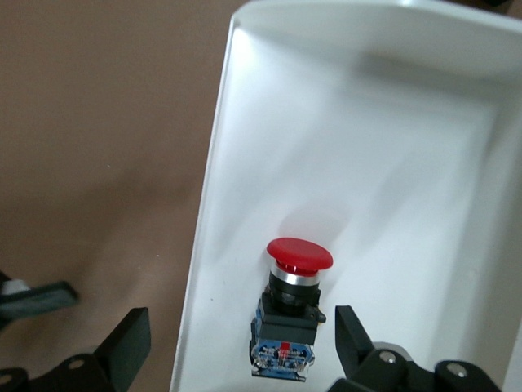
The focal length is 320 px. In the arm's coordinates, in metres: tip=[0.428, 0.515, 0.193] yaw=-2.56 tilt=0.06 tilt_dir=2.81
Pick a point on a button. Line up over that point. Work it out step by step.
Button: pixel (295, 303)
Going straight down, the gripper lands at: (242, 278)
Gap right in the picture ≈ 0.029 m
Gap up in the picture ≈ -0.002 m
Picture right, in the arm's axes = (cos(yaw), sin(yaw)) = (cos(-2.56), sin(-2.56)) = (-0.836, -0.549)
Picture up, in the arm's axes = (-sin(yaw), cos(yaw)) = (0.549, -0.836)
Move = gap right × picture right + gap up × picture up = 0.029 × (-0.836, -0.549) + (-0.002) × (0.549, -0.836) = (-0.025, -0.014) m
New position = tip + move = (0.428, 0.515) + (-0.025, -0.014) = (0.403, 0.501) m
Distance to move = √((-0.025)² + (-0.014)²) = 0.029 m
Lined up already (within 0.02 m)? 0.029 ≥ 0.02, so no
